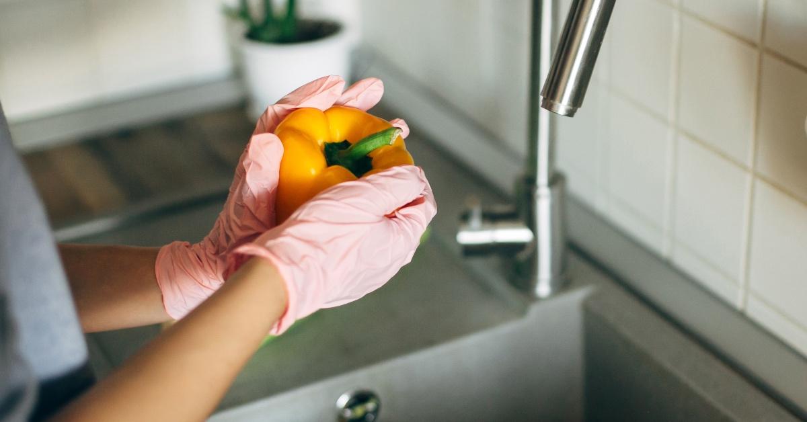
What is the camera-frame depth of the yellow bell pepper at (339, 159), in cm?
72.2
